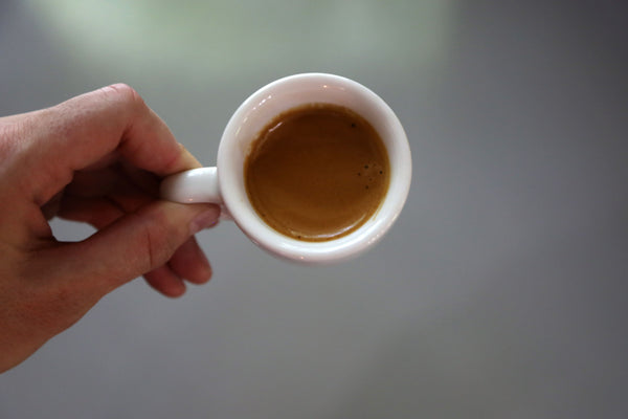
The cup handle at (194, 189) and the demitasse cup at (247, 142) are 2.6 centimetres apart.
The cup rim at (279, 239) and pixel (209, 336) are 10.4 centimetres apart.
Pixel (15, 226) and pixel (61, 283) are 2.3 centimetres apart.
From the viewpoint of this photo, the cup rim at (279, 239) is 25.2 centimetres away.
